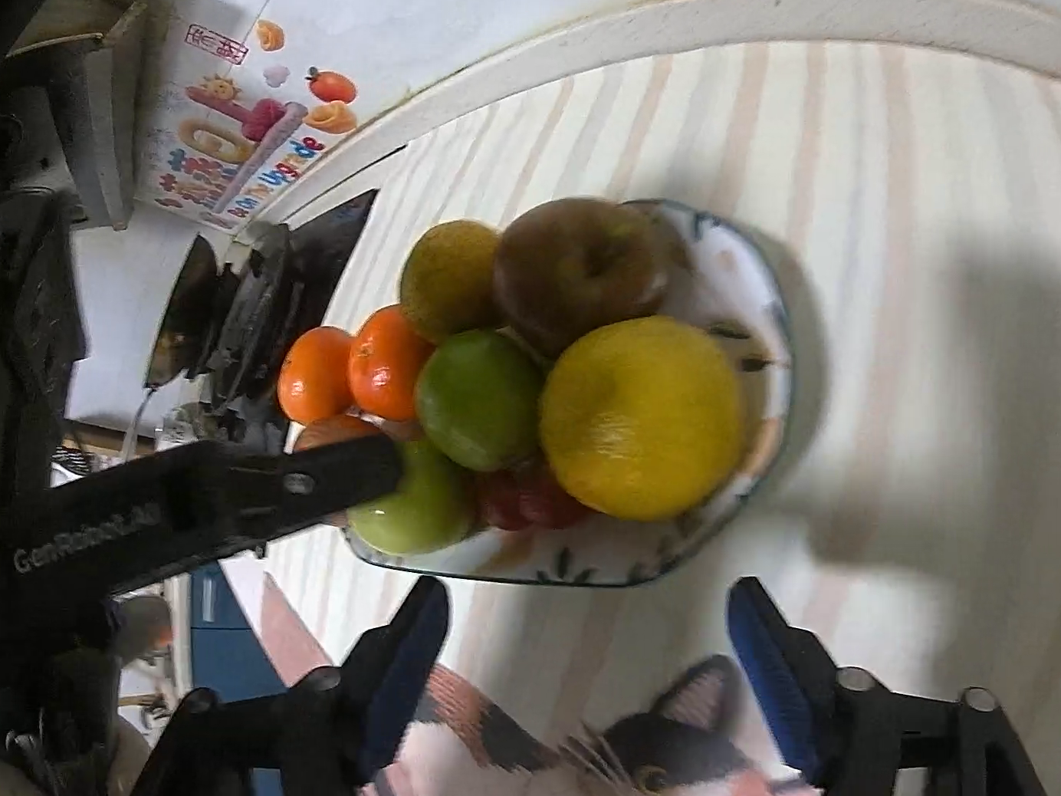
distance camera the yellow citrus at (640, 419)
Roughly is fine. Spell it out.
twelve centimetres

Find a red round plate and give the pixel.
not in frame

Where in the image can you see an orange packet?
orange packet not visible

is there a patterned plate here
yes

